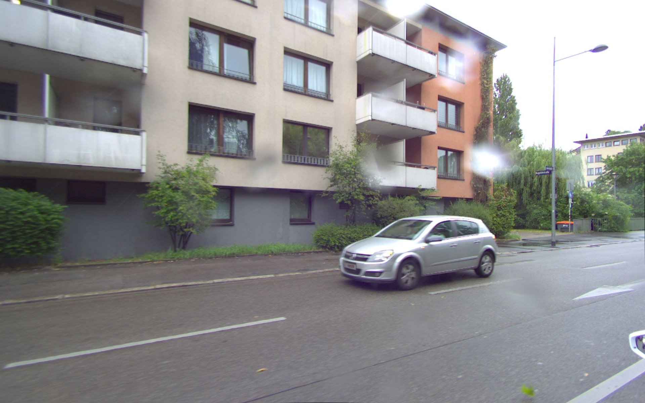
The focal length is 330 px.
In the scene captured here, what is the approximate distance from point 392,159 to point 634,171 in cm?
6624

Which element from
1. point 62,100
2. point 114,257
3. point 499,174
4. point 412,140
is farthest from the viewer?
point 499,174

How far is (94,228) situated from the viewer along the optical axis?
995cm

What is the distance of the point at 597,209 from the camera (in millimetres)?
25525

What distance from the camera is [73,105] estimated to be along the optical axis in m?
10.2

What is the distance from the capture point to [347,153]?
41.8ft

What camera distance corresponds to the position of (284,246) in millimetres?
11703

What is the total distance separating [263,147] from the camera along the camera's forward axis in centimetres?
1254

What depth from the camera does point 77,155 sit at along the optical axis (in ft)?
28.3

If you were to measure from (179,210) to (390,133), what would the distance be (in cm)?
1139

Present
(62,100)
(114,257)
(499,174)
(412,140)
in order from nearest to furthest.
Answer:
(114,257), (62,100), (412,140), (499,174)

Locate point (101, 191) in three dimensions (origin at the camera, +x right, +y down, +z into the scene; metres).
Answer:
(-6.93, -0.38, 10.28)

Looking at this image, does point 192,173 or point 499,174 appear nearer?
point 192,173

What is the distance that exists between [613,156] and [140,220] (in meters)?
77.2

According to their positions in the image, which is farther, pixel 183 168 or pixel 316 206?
pixel 316 206

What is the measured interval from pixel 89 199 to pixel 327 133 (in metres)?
8.96

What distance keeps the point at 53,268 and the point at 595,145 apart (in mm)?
95892

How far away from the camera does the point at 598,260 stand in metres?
10.3

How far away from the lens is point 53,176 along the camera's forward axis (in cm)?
940

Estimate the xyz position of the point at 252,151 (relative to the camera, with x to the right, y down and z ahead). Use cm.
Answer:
(-269, -187, 1232)

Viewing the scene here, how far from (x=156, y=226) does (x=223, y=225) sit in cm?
222

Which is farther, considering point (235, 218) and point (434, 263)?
point (235, 218)

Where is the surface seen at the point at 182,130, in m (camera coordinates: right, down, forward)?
(-4.72, -2.34, 10.95)
